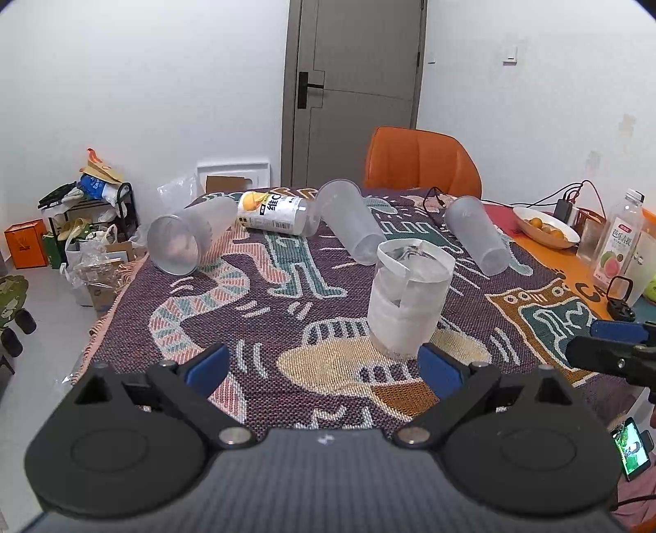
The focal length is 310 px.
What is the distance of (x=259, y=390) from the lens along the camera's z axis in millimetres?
245

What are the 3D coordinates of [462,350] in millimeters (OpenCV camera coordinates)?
(147, 82, 300)

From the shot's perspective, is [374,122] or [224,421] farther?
[374,122]

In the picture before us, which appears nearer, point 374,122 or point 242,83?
point 242,83

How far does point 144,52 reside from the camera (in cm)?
119.6

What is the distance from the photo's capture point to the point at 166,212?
1.592m

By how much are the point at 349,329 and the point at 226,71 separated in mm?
1752

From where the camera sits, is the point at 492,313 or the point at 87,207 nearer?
the point at 492,313

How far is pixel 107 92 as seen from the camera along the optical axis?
1248mm

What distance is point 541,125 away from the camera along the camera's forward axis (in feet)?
2.841

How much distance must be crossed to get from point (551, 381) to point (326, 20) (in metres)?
1.994

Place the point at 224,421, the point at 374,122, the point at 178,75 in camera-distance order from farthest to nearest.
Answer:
the point at 374,122
the point at 178,75
the point at 224,421

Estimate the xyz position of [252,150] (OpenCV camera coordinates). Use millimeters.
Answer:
(-447, -751, 1713)

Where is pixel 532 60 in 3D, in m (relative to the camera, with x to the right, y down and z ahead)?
(0.836, -0.865, 0.790)

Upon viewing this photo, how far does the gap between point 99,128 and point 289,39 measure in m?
1.287

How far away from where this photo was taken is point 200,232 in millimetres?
370

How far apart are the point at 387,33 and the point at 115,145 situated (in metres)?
1.839

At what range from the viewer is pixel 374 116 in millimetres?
1737

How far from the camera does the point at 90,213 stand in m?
1.469

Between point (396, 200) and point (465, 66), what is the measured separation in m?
1.215

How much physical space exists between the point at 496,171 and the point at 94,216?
2256 mm

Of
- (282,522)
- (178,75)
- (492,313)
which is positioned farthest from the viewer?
(178,75)

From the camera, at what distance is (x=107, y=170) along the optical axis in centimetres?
142.4
